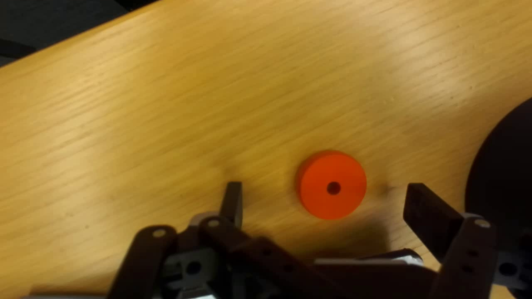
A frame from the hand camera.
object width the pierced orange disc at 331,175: 36 mm
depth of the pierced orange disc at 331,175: 155 mm
